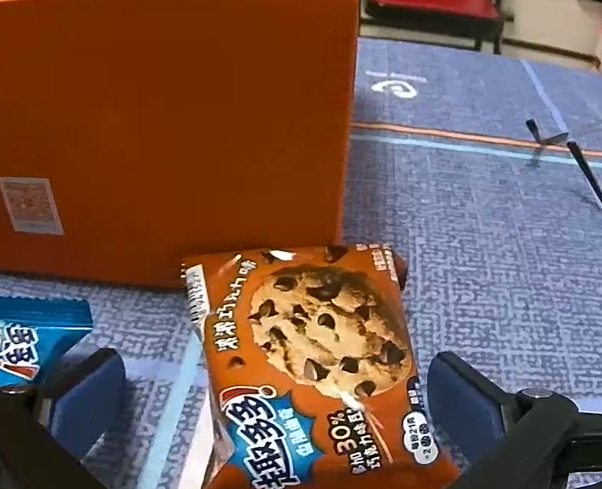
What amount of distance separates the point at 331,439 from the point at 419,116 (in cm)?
21.7

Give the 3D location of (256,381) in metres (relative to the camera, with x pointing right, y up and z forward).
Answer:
(-0.011, -0.034, 0.136)

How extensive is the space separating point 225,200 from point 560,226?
0.496 ft

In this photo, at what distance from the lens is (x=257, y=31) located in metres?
0.13

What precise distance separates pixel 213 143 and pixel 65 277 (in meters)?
0.09

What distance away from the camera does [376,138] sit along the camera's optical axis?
0.28m

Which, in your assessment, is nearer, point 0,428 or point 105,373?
point 0,428

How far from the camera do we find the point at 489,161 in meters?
0.27

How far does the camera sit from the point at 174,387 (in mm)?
160

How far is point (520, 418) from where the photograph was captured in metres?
0.09

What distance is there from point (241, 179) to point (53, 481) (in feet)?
0.35

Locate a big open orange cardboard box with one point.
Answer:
[59, 94]

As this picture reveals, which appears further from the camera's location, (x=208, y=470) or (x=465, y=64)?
(x=465, y=64)

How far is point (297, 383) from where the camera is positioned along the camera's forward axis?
136 millimetres

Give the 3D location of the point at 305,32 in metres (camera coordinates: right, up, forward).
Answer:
(0.001, 0.051, 0.127)

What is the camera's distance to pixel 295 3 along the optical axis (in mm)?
123

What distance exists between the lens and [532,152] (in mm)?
276

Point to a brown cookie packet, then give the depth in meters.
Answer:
(313, 363), 0.141 meters

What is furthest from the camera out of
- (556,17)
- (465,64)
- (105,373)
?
(556,17)
